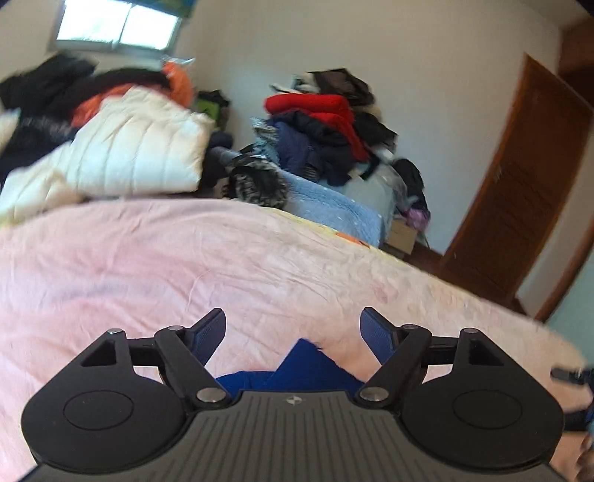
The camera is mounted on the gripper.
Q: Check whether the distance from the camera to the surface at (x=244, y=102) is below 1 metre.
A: no
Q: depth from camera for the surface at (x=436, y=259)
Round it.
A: Maybe 2.1 metres.
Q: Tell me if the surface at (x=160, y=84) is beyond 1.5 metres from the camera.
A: no
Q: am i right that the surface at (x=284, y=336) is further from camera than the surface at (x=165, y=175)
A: no
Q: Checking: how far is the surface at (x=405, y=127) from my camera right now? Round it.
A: About 1.9 metres.
